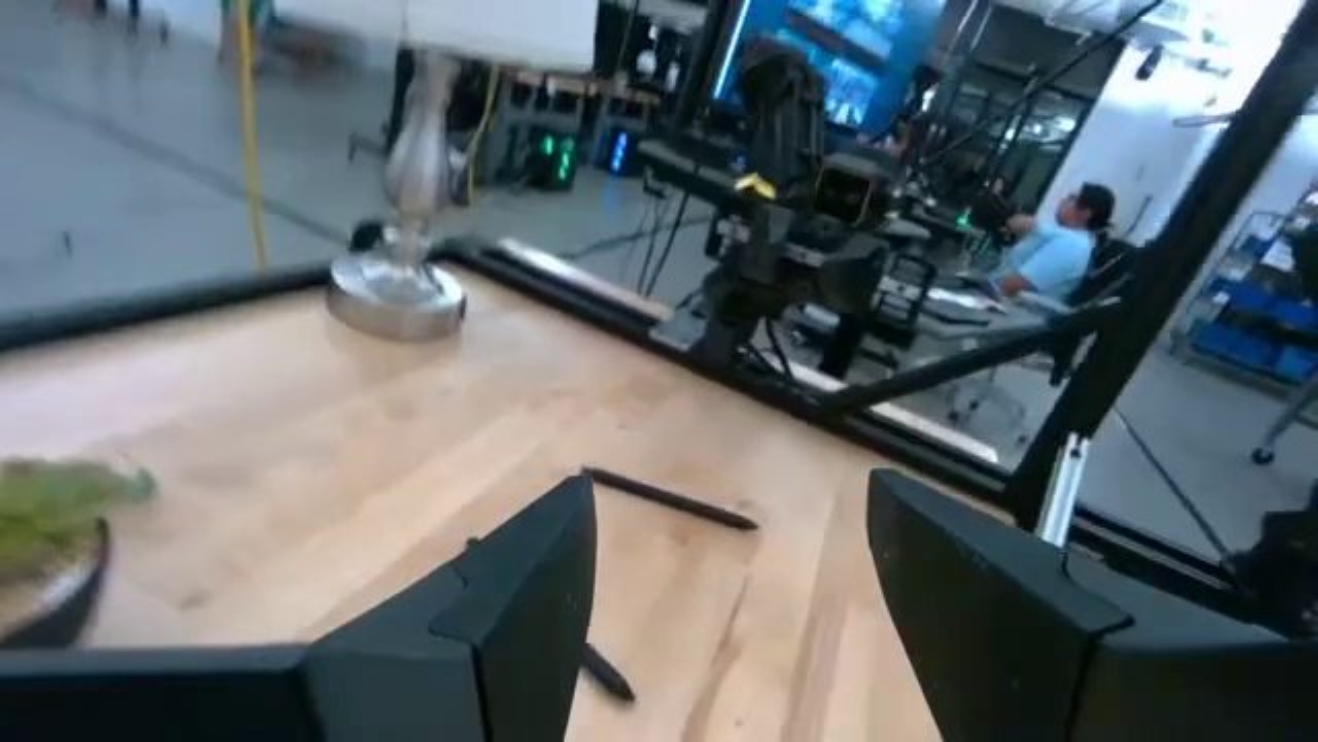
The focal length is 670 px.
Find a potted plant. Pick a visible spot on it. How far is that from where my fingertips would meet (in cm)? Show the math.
Where the fingertips would meet: at (726, 494), depth ~ 11.0 cm
Potted plant: at (62, 495), depth ~ 25.7 cm
Ahead = object depth - fingertip depth = 25.7 - 11.0 = 14.7 cm
Right of the fingertips ~ -24.4 cm
Down from the fingertips ~ 2.7 cm
Straight-line distance = sqrt(ahead**2 + right**2 + down**2) = sqrt(14.7**2 + (-24.4)**2 + 2.7**2) = 28.6 cm
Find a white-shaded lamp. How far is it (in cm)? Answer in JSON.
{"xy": [396, 297], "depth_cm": 62.8}
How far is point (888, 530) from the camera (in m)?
0.098
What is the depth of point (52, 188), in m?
2.829
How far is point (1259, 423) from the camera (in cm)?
516.0
